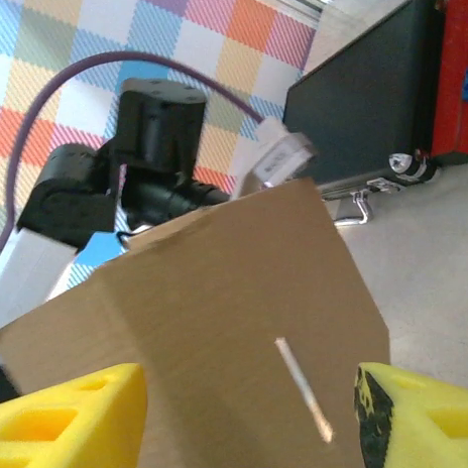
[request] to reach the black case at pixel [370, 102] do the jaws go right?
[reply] yep
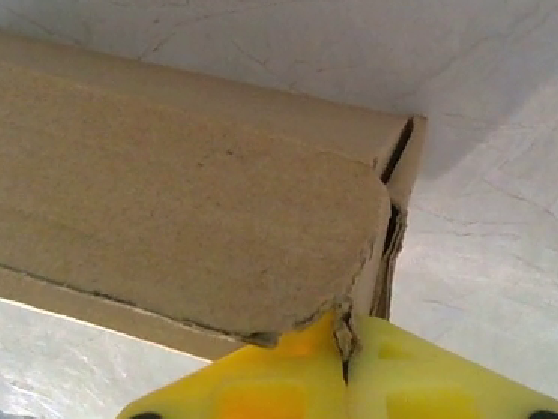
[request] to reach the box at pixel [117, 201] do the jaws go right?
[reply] nope
